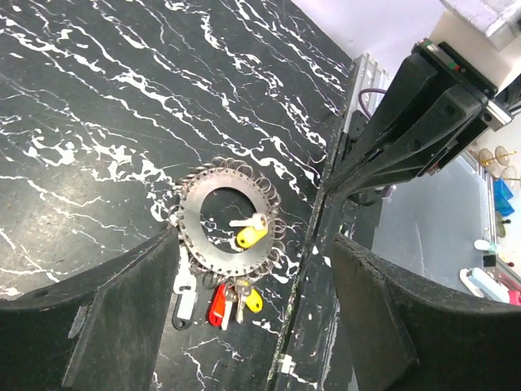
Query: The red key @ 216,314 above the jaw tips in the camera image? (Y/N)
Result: N
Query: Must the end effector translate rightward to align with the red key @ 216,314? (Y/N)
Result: N
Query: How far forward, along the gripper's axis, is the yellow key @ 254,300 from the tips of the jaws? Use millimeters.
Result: 74 mm
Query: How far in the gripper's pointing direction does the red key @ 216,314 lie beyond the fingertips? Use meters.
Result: 0.049 m
